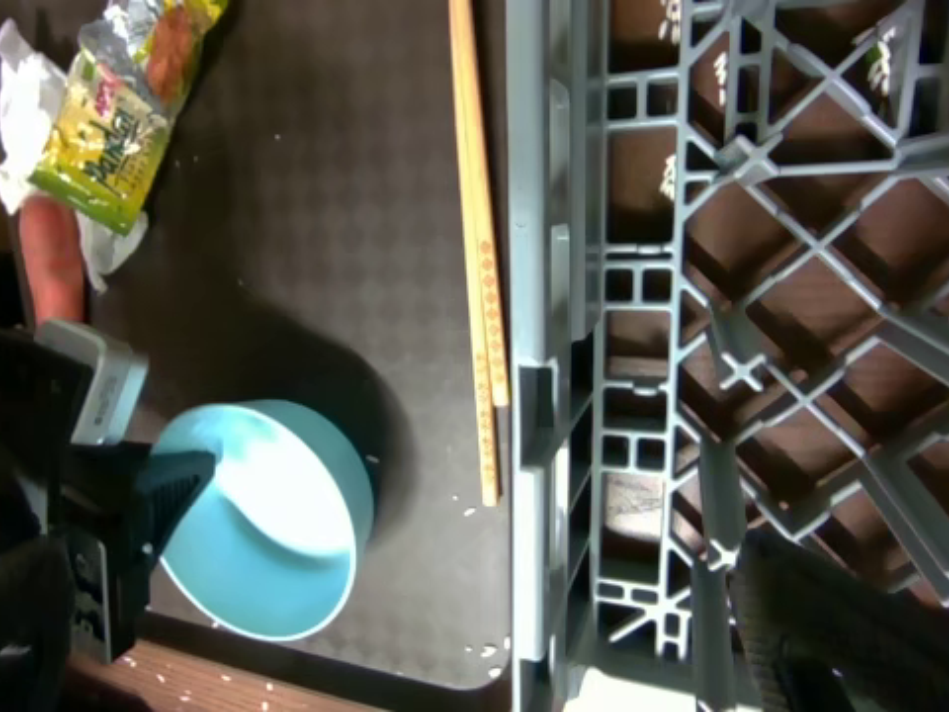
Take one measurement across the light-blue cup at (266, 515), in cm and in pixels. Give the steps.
Real size: about 12.2 cm
Edges: (256, 401), (277, 640)
Size in the image = sqrt((277 - 256)^2 + (640 - 401)^2) = 240 px
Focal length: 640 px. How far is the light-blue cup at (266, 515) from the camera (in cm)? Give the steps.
Depth = focal length * real size / size in the image = 640 * 12.2 / 240 = 32.5 cm
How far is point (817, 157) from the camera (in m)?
0.22
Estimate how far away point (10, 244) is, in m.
0.39
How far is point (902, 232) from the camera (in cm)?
21.5
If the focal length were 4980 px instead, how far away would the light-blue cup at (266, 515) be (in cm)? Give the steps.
Depth = focal length * real size / size in the image = 4980 * 12.2 / 240 = 253.2 cm
